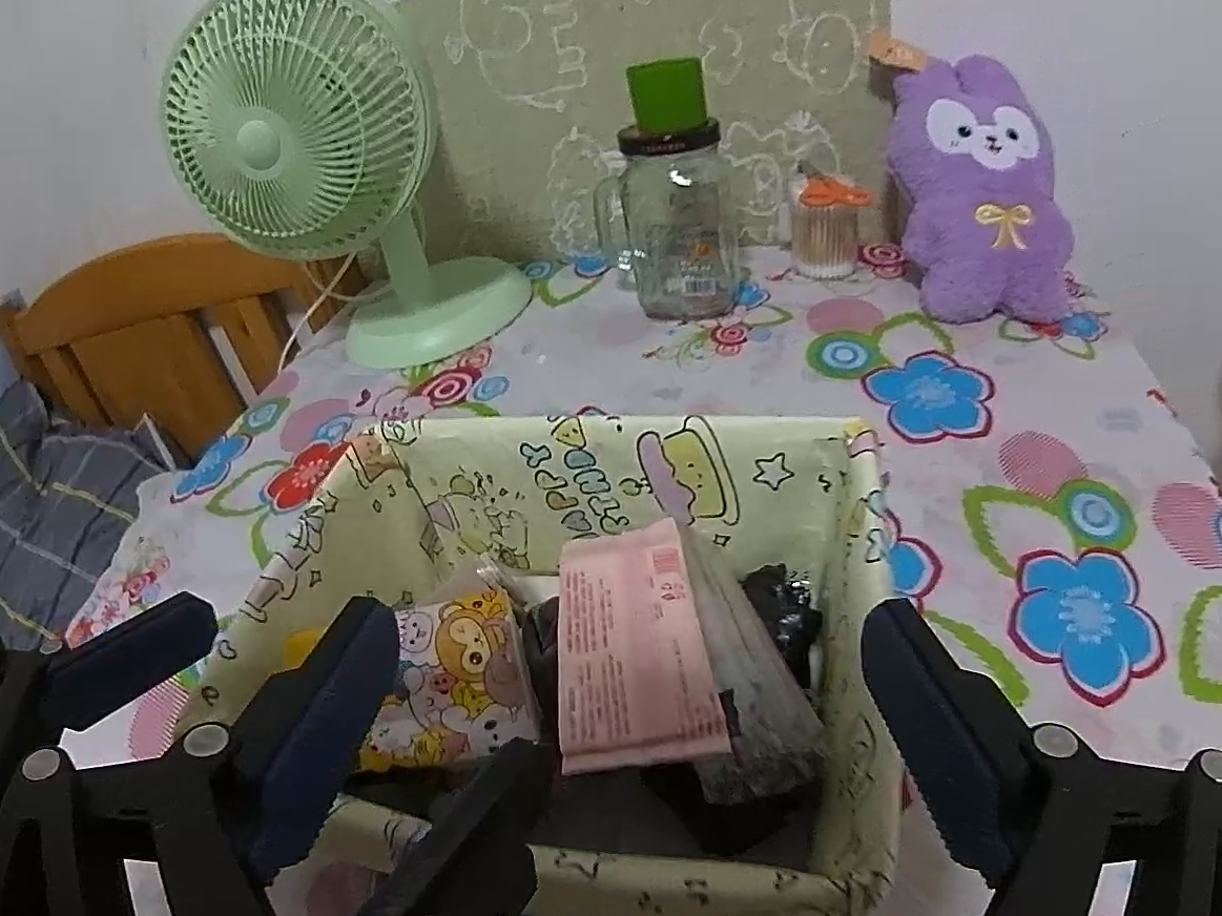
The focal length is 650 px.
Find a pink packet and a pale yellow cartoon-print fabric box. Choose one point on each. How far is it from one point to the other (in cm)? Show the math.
Pink packet: at (636, 685), depth: about 15.1 cm
Pale yellow cartoon-print fabric box: at (414, 500), depth: about 26.3 cm
Offset across the image: about 9.8 cm
Depth offset = 26.3 - 15.1 = 11.2 cm
Straight-line distance = sqrt(offset across the image^2 + depth offset^2) = sqrt(9.8^2 + 11.2^2) = 14.9 cm
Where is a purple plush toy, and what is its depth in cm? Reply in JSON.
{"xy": [987, 234], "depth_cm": 38.5}
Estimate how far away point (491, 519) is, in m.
0.262
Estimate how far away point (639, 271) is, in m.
0.467
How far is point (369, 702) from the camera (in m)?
0.094
